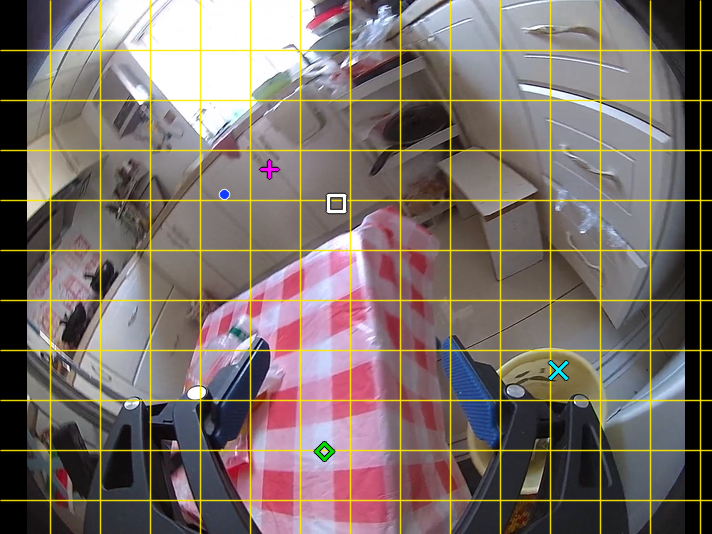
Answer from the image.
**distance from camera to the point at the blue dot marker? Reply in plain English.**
109.2 centimeters, roughly.

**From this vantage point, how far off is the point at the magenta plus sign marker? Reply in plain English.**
About 103.8 centimeters from the camera.

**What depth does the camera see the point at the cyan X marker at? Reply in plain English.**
Around 30.0 centimeters.

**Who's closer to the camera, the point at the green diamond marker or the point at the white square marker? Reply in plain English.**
Going with the point at the green diamond marker.

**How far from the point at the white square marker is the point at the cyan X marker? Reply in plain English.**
Around 110.7 centimeters, point to point.

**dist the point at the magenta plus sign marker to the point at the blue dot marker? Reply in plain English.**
Looks like 27.6 centimeters.

